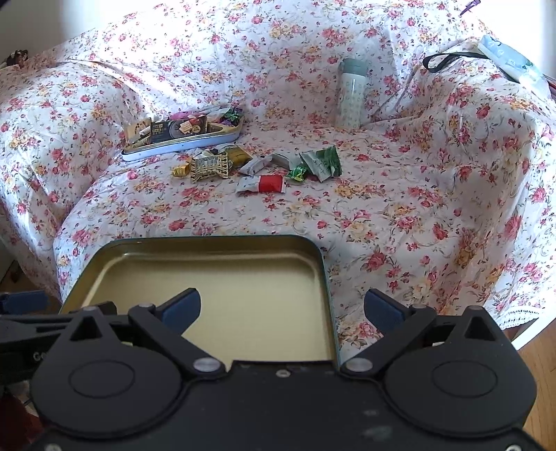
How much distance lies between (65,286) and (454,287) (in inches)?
24.14

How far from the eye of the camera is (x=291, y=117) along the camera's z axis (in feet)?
2.230

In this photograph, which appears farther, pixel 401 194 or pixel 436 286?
pixel 401 194

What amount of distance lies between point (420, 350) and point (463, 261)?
1.096 feet

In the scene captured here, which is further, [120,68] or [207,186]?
[120,68]

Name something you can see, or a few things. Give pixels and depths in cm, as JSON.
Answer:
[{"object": "gold-patterned packet", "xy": [210, 167], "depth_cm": 43.2}, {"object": "tall bottle", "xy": [351, 94], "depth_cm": 55.9}, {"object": "red-and-white packet", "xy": [262, 184], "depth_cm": 39.5}, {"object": "green packet", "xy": [323, 163], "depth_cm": 41.0}]

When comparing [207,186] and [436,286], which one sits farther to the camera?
[207,186]

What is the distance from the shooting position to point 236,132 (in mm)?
545

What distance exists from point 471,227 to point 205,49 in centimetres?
66.6

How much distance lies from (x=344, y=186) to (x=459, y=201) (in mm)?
188

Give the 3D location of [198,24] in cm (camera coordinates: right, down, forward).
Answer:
(-21.2, -49.8, 45.9)

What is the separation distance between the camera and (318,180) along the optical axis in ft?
1.378

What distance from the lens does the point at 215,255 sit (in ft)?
1.064

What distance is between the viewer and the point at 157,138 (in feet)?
1.709

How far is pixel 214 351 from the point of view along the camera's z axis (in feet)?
0.756

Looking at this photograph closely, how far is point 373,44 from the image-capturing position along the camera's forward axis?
19.12 inches

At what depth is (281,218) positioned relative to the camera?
35.2 cm

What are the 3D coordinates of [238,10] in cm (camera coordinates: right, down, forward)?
(-10.9, -51.3, 44.4)
